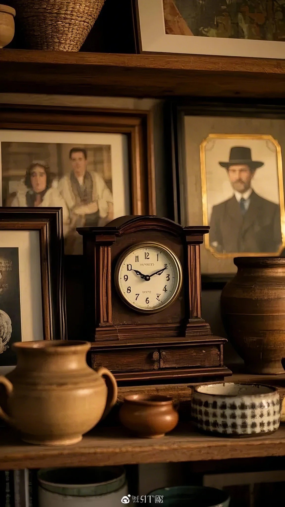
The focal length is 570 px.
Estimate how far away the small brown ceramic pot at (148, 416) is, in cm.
103.0
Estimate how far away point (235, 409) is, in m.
1.024
